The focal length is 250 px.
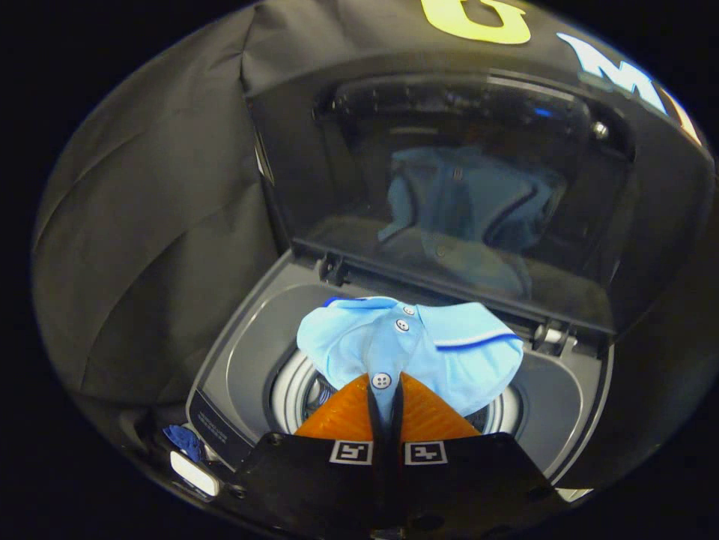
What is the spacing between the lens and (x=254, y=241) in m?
0.641

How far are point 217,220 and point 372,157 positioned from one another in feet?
1.767

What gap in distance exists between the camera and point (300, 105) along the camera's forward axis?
151 mm

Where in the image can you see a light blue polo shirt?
(429, 349)

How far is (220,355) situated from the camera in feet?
0.742

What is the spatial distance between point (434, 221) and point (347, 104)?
0.131 metres

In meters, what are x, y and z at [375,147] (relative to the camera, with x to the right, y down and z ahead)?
(0.009, -0.106, 0.164)

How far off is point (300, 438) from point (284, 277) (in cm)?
24.3

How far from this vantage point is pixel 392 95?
12.1cm

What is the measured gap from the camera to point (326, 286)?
0.267 metres

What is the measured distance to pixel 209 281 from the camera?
0.594 metres

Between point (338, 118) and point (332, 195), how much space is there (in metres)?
0.091

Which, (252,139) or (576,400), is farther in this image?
(252,139)

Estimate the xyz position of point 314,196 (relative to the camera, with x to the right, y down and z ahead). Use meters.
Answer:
(-0.048, -0.085, 0.239)

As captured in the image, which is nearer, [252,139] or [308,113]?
[308,113]

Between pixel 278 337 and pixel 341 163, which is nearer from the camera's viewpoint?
pixel 341 163

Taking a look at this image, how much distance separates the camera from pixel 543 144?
0.099 metres

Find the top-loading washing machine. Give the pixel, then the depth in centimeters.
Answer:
(246, 352), 23.1 centimeters

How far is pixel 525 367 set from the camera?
17.2 cm
